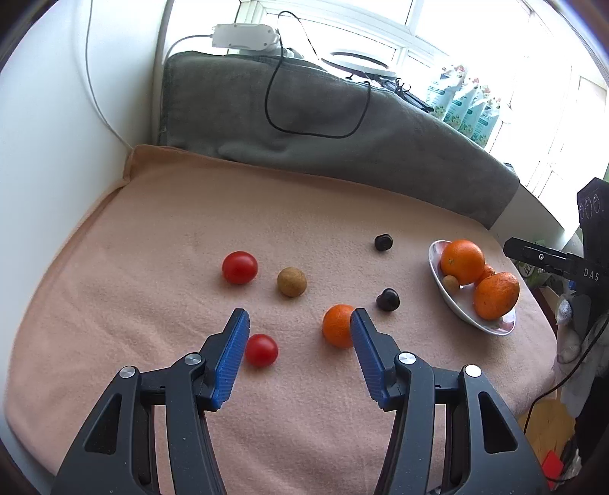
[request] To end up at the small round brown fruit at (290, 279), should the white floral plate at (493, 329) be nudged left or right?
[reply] Left
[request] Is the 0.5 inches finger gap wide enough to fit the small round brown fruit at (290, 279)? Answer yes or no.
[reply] No
